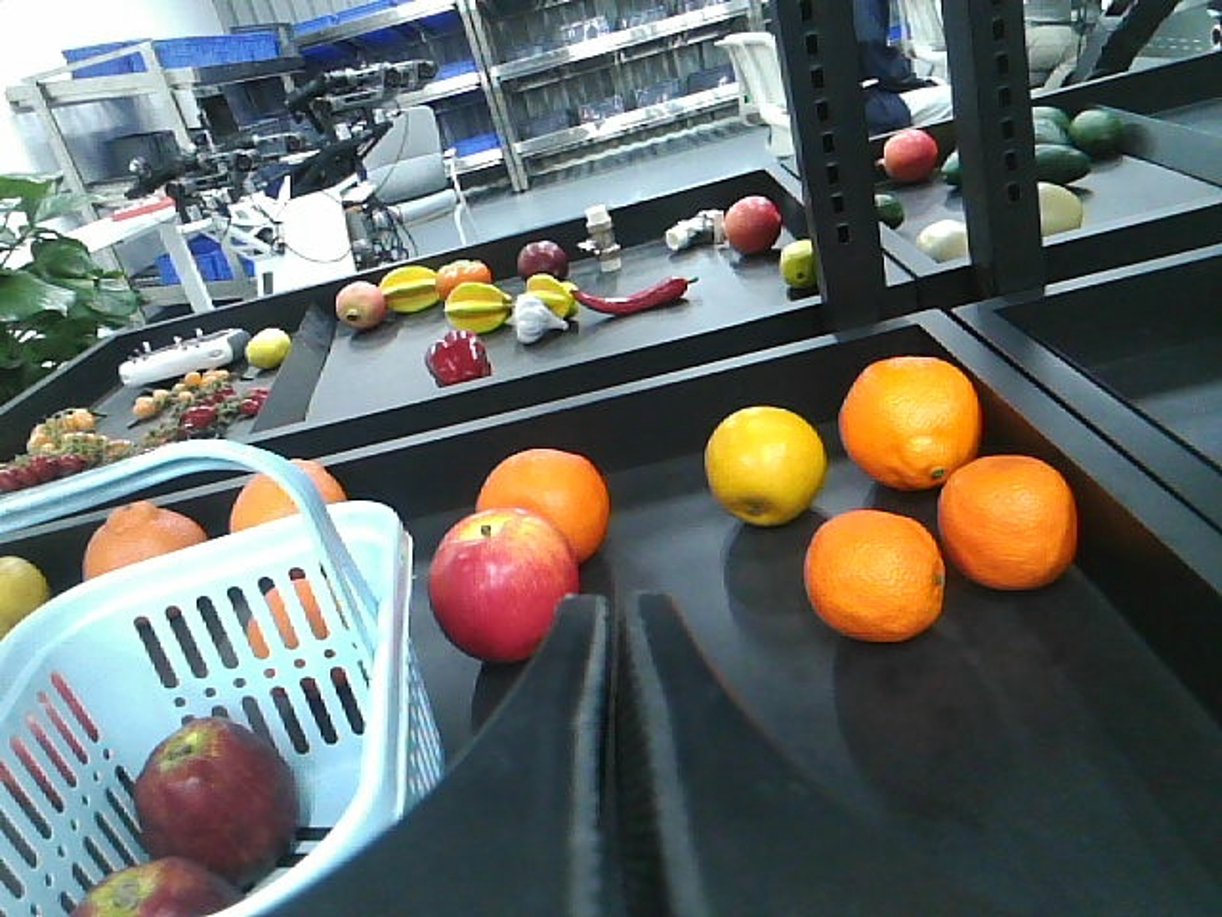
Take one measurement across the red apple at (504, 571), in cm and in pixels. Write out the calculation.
Physical size ≈ 9.2 cm
Endpoints: (455, 642), (541, 518)
Apparent size = √((541 − 455)² + (642 − 518)²) = 151 px
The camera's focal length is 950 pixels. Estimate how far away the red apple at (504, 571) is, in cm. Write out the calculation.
Distance from the camera = focal length × physical size ÷ apparent size = 950 × 9.2 ÷ 151 = 57.9 cm
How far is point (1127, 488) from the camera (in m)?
0.505
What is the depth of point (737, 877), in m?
0.063
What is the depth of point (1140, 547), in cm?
48.0
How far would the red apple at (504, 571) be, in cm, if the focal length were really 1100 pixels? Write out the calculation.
Distance from the camera = focal length × physical size ÷ apparent size = 1100 × 9.2 ÷ 151 = 67.0 cm
